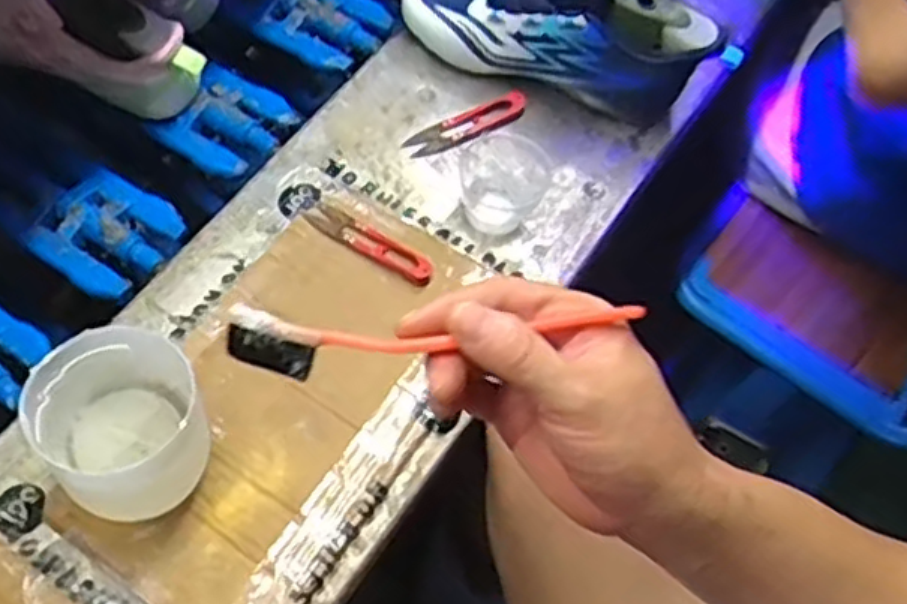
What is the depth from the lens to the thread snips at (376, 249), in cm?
63.0
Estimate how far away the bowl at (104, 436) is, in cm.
52.3
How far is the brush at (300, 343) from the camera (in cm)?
36.7
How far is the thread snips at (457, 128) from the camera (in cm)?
68.6
